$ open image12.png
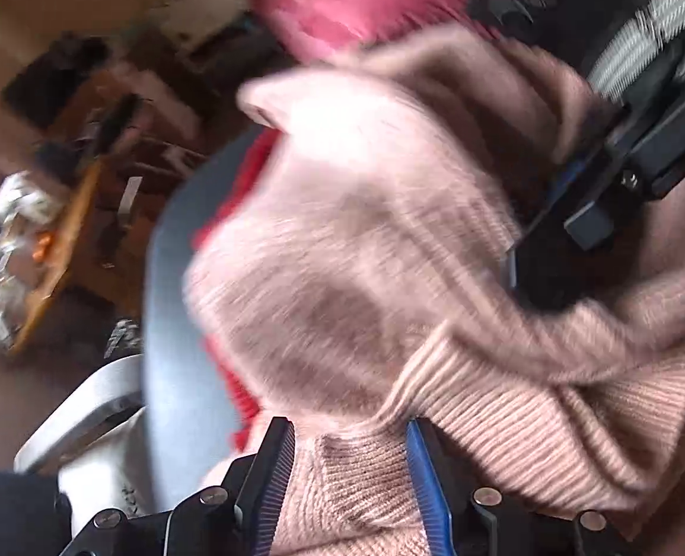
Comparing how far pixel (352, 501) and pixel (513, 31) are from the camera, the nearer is pixel (352, 501).
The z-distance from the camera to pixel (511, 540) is 5.5 centimetres.
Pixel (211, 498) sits 7.1 centimetres from the camera.
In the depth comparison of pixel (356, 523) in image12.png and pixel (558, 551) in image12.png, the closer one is pixel (558, 551) in image12.png.
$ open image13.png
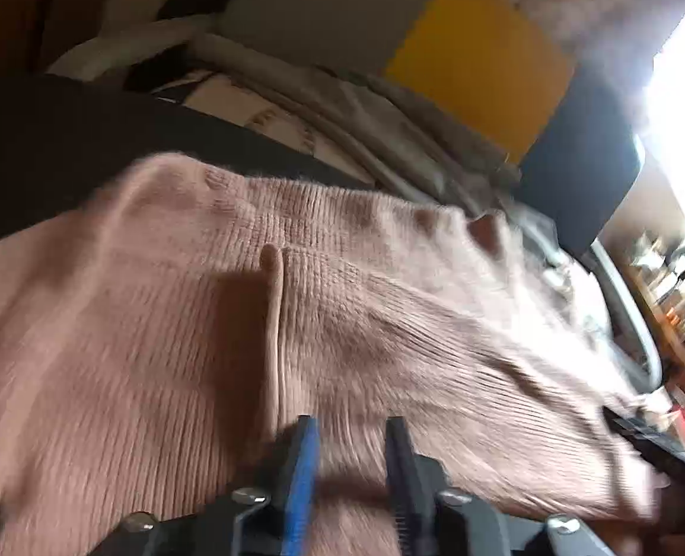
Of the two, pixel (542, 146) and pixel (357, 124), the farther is pixel (542, 146).
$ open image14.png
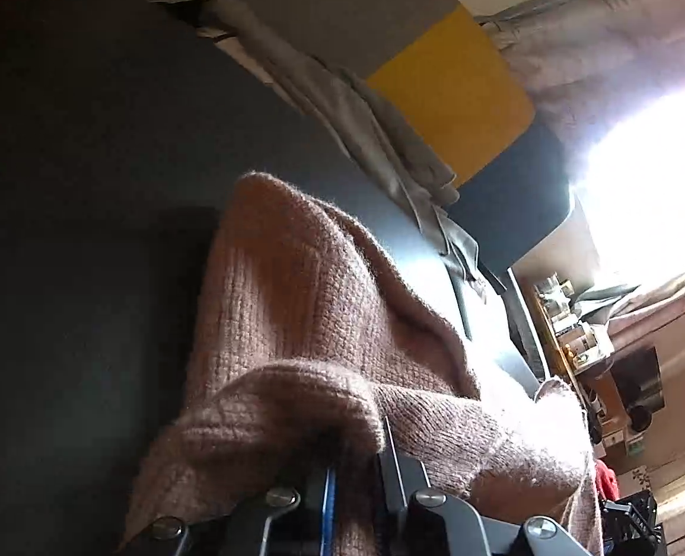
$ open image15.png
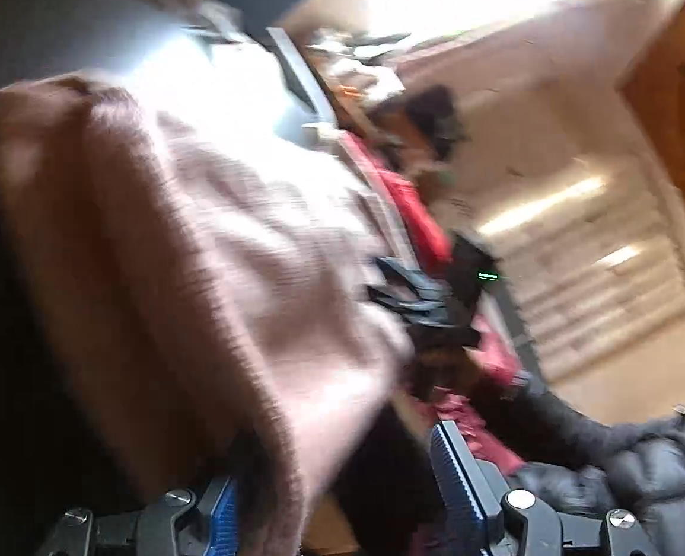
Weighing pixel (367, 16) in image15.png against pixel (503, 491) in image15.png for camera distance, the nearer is pixel (503, 491) in image15.png.
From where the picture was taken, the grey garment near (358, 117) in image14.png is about 65.9 centimetres away.
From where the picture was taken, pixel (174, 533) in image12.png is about 5.6 centimetres away.
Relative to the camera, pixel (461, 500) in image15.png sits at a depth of 7.3 centimetres.
